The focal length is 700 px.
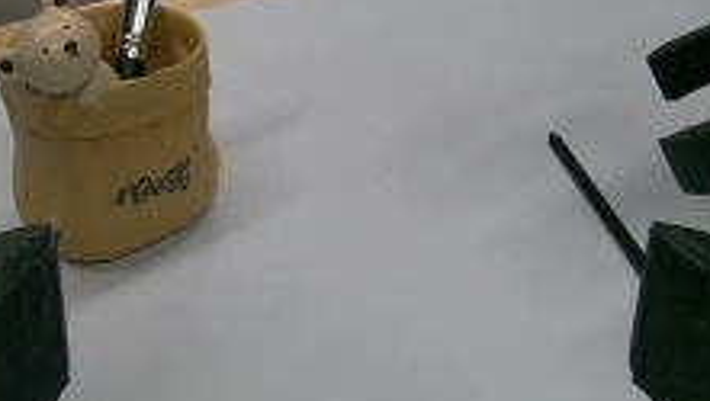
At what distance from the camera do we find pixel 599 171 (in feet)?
1.148

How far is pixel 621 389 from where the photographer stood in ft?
0.814

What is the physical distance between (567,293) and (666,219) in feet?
0.248

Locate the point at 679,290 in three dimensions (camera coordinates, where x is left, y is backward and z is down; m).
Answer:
(-0.038, -0.087, 0.011)

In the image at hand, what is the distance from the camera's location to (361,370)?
0.798 ft

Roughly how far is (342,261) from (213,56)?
19.0 centimetres

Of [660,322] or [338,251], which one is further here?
[338,251]

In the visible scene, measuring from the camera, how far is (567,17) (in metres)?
0.493

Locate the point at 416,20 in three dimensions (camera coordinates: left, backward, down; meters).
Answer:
(-0.039, -0.473, -0.119)

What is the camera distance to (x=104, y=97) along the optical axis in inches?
9.10

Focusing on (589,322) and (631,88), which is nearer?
(589,322)

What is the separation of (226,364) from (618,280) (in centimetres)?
16.0

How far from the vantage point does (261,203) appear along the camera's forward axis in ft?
1.017

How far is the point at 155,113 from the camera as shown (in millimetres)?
247

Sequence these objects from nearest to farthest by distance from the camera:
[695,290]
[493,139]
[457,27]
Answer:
1. [695,290]
2. [493,139]
3. [457,27]

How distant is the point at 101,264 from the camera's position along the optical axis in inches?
10.68

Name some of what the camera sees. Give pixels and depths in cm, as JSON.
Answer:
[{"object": "tan pot", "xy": [120, 136], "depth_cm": 24.1}]

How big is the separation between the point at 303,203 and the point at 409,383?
4.05 inches
